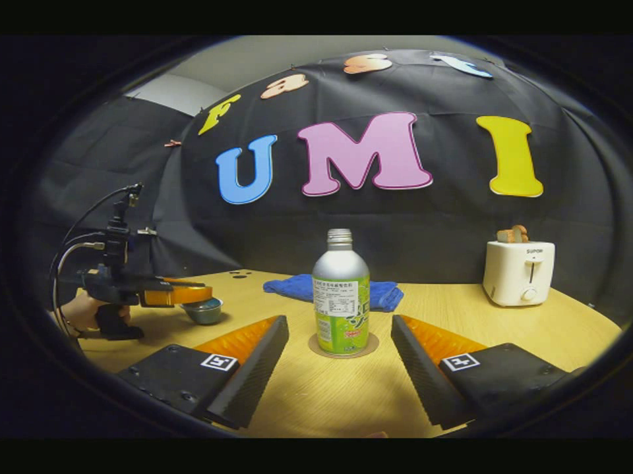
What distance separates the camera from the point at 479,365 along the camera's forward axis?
0.053 metres

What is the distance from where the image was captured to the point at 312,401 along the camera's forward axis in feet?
0.470

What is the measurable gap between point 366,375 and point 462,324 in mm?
196

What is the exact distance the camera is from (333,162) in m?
0.568

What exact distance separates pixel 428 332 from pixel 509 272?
0.309 metres

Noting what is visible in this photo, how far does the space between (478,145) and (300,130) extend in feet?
1.729

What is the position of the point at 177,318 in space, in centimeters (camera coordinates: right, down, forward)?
(-28.6, 18.0, 32.4)

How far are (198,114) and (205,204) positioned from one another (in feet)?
2.131

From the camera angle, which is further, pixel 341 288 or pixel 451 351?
pixel 341 288

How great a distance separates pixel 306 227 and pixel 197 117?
3.356 feet

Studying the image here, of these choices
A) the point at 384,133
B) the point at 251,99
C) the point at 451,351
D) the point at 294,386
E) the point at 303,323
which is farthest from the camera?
the point at 251,99

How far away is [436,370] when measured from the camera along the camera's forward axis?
65 millimetres

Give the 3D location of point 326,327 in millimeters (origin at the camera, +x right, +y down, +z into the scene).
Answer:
(9, 120, 225)

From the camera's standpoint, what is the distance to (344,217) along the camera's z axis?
587 mm

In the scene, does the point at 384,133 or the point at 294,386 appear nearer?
the point at 294,386

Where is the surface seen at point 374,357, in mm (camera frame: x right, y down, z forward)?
(68, 170, 216)

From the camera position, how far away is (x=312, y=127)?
0.574 meters

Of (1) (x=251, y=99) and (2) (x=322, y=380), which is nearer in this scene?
(2) (x=322, y=380)

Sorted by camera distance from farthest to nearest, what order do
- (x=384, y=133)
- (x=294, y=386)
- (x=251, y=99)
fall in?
1. (x=251, y=99)
2. (x=384, y=133)
3. (x=294, y=386)

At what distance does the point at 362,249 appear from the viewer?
58.2cm

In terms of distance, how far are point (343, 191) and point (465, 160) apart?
0.348 meters

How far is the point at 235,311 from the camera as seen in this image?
398 mm

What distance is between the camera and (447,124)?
1.290 ft
